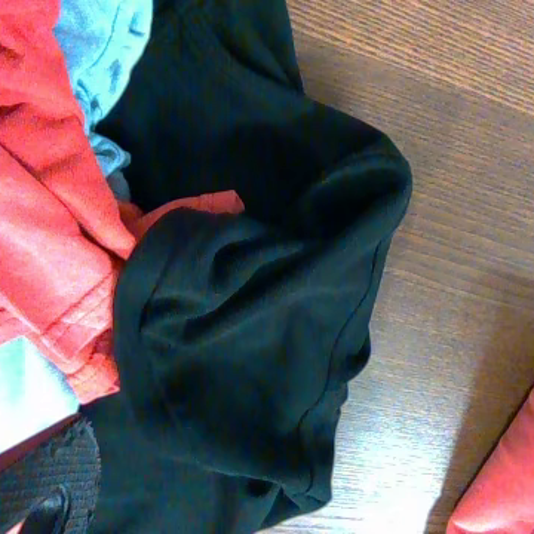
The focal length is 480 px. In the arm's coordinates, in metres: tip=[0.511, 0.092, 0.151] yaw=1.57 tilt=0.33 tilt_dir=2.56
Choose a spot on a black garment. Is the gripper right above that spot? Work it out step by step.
Black garment: at (245, 267)
Where the gripper would land: (284, 303)
Gap right in the image ≈ -0.015 m
Gap up in the image ≈ 0.016 m
Image right, in the arm's axes = (cos(yaw), sin(yaw)) = (cos(1.57), sin(1.57)) = (0.001, 1.000)
Image up, in the arm's axes = (-sin(yaw), cos(yaw)) = (-1.000, 0.001)
Move = gap right × image right + gap up × image up = -0.015 × (0.001, 1.000) + 0.016 × (-1.000, 0.001) = (-0.016, -0.015) m
New position = tip + move = (0.511, 0.092) + (-0.016, -0.015) = (0.495, 0.077) m
Distance to move = √((-0.016)² + (-0.015)²) = 0.022 m
Lined up (within 0.02 m)? 0.022 ≥ 0.02, so no
